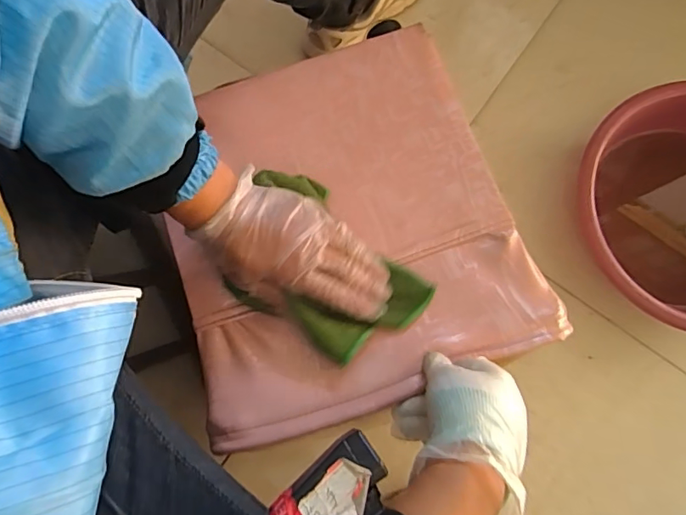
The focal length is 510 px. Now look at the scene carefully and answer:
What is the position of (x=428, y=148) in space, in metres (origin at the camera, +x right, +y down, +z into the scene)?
(0.081, -0.103, 0.481)

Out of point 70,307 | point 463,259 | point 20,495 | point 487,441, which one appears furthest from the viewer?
point 463,259

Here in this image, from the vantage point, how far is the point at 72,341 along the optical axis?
7.11 inches

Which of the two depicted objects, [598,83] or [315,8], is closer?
[315,8]

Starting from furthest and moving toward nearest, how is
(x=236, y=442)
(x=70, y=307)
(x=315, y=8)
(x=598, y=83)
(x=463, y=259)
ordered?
(x=598, y=83)
(x=315, y=8)
(x=463, y=259)
(x=236, y=442)
(x=70, y=307)

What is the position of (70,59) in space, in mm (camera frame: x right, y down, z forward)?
(-131, -95, 245)

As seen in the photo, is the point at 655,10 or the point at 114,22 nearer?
the point at 114,22

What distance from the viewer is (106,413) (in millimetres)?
181

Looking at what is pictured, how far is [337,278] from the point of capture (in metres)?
0.410

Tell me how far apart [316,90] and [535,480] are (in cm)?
62.6

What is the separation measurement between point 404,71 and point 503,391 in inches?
12.56

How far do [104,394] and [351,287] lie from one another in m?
0.251

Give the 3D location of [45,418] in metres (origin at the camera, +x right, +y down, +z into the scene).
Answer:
(-0.098, 0.053, 0.168)

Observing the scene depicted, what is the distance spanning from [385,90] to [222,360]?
0.965 feet

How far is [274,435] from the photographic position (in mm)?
405

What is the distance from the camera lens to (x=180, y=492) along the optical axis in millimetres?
324

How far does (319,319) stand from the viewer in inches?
16.18

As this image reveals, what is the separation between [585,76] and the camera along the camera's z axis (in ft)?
2.759

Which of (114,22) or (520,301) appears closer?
(114,22)

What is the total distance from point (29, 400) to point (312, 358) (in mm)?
276

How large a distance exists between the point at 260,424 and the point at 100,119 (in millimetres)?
256

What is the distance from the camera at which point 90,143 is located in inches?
11.31

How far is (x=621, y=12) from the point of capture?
88.3 centimetres
